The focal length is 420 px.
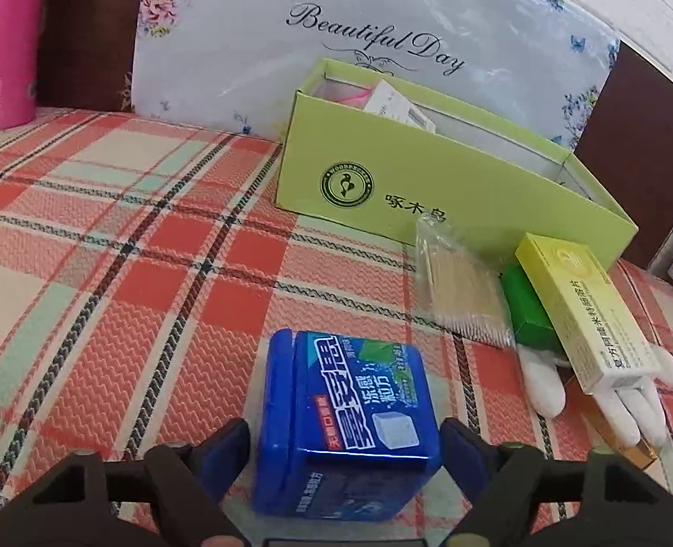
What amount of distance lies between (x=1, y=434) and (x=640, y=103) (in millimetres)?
593

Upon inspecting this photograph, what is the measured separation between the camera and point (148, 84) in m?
0.381

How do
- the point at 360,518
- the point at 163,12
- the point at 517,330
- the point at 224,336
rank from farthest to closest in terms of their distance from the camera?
the point at 163,12
the point at 517,330
the point at 224,336
the point at 360,518

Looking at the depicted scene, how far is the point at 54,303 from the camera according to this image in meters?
0.180

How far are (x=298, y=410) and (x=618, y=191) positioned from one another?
487 mm

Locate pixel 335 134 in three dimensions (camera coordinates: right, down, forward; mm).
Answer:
(-1, -89, 257)

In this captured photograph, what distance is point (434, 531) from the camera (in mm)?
143

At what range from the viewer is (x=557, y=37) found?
0.327 meters

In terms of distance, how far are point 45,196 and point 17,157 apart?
91 mm

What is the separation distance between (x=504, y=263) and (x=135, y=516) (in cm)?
29.0

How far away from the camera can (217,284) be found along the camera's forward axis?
0.223m

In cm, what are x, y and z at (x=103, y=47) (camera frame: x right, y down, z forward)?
(-25.0, -25.3, 35.3)

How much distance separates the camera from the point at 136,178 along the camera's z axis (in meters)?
0.284

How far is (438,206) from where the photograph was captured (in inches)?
11.11

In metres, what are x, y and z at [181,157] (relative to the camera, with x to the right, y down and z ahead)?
(-0.129, -0.099, 0.323)

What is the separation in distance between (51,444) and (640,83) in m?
0.573

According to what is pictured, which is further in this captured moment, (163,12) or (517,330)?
(163,12)

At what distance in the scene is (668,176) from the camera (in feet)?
1.285

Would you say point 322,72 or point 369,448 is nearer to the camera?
point 369,448

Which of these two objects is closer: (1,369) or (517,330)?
(1,369)

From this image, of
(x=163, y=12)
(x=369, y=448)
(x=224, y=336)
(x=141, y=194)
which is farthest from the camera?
(x=163, y=12)

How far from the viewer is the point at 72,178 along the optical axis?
0.266 meters

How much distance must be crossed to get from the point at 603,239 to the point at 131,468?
33.2 cm
